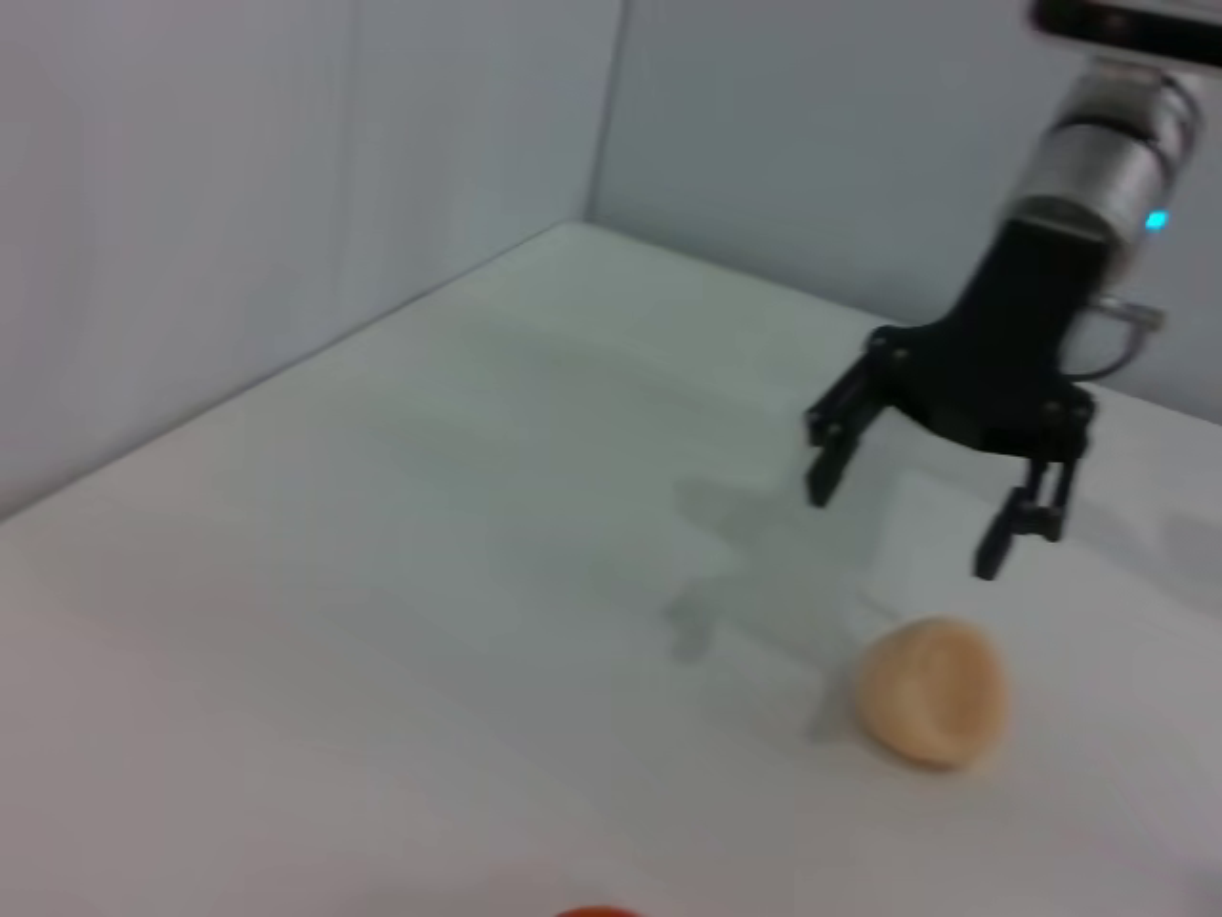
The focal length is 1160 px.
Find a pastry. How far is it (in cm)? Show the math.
Location: (930, 692)
Opposite edges: (852, 694), (1007, 694)
Apparent span = 1007 - 852 = 155 px
True span ≈ 5.7 cm
Distance from the camera = focal length × true span / apparent span = 1160 × 5.7 / 155 = 42.7 cm
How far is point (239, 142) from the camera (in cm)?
51.4
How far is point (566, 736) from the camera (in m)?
0.42
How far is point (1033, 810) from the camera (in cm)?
44.2
